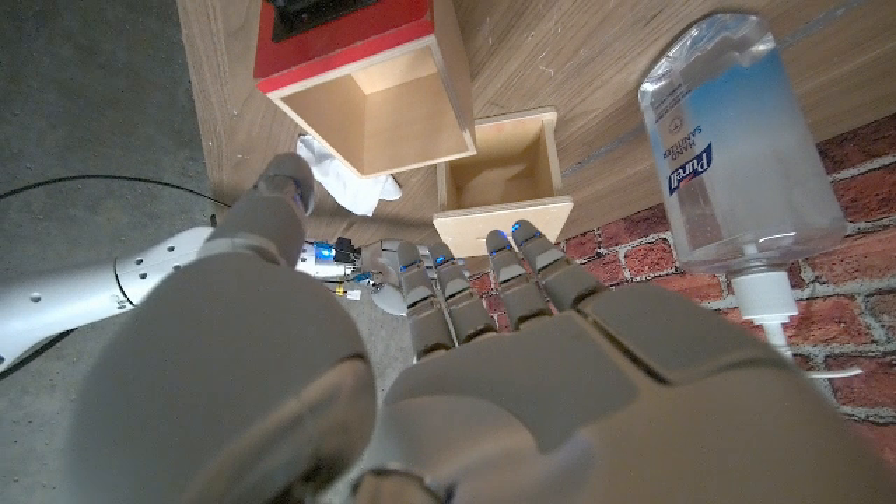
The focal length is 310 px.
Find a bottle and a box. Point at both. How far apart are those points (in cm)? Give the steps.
Bottle: at (753, 214), depth: about 22.2 cm
Box: at (499, 186), depth: about 46.8 cm
Offset in the image plane: about 15.3 cm
Depth offset = 46.8 - 22.2 = 24.6 cm
Straight-line distance = sqrt(offset in the image plane^2 + depth offset^2) = sqrt(15.3^2 + 24.6^2) = 29.0 cm
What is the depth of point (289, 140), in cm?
37.6
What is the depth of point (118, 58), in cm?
76.4
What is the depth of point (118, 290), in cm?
35.6
